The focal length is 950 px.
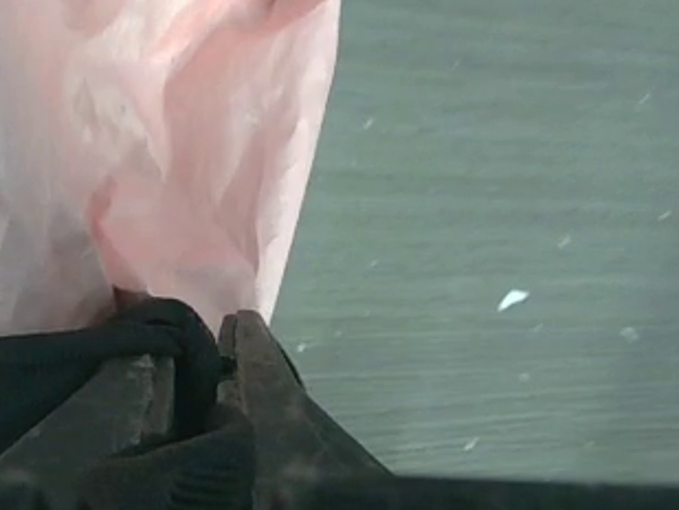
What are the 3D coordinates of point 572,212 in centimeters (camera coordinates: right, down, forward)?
(8.1, -1.6, 34.9)

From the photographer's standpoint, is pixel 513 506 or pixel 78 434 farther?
pixel 78 434

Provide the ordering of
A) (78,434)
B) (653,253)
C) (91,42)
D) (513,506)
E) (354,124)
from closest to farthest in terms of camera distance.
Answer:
(513,506) < (78,434) < (91,42) < (354,124) < (653,253)

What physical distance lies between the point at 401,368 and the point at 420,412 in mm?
24

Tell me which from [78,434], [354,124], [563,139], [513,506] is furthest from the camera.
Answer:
[563,139]

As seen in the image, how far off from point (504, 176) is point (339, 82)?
7.5cm

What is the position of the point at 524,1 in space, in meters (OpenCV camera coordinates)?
(0.056, -0.079, 0.301)

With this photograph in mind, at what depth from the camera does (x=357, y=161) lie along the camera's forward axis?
29.8 centimetres

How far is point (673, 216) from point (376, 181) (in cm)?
13.2

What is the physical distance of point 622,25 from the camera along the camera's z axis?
12.72 inches

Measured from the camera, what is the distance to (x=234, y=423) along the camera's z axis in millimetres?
94

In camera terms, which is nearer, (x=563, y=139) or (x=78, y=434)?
(x=78, y=434)

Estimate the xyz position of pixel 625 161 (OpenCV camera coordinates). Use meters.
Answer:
(0.099, -0.033, 0.350)

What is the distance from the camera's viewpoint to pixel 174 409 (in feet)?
0.327

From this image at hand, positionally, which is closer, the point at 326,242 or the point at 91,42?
the point at 91,42

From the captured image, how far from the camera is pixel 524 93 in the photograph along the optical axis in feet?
1.038

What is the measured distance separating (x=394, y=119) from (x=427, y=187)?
0.095ft

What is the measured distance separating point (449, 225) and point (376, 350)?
50mm

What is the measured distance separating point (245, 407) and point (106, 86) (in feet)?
0.434

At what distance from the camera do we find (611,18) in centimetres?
32.0

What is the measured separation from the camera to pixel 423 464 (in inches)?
14.67

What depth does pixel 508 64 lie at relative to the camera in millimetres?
309

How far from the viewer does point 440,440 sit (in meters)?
0.371
